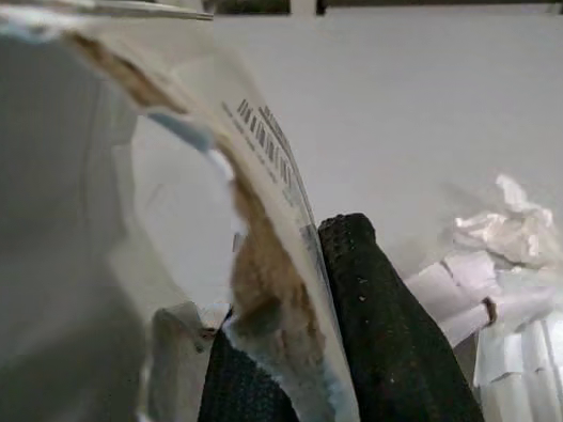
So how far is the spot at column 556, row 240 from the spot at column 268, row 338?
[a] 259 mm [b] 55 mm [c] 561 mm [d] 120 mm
a
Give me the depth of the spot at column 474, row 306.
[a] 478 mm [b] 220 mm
b
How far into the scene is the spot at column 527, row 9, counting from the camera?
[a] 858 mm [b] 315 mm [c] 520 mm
a
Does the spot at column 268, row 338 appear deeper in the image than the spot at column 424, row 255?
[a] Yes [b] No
b
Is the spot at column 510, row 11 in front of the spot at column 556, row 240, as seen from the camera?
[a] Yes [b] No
b
